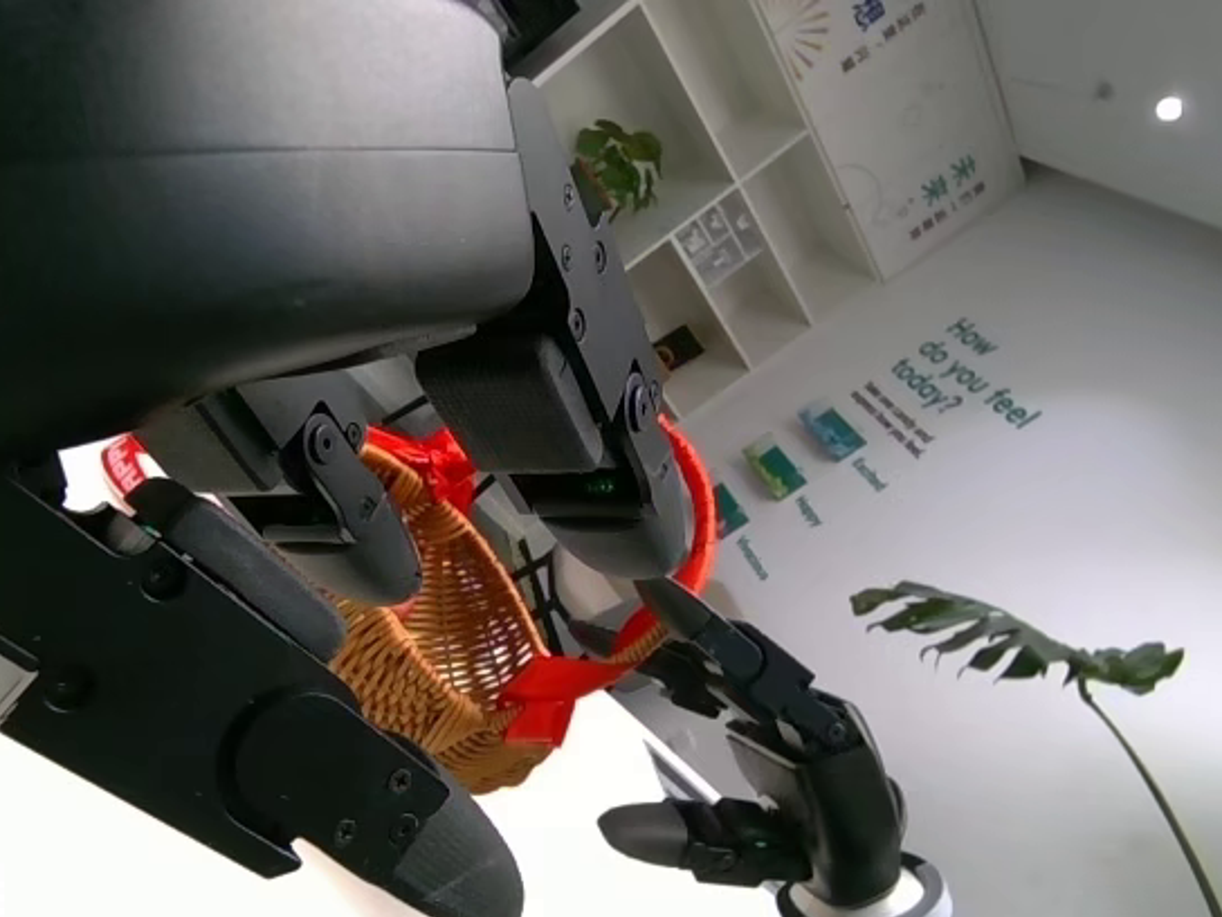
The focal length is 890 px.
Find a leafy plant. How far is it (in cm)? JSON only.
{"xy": [621, 158], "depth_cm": 364.3}
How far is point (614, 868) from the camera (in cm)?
62.5
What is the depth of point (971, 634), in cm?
173.2
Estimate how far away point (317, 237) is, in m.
0.071
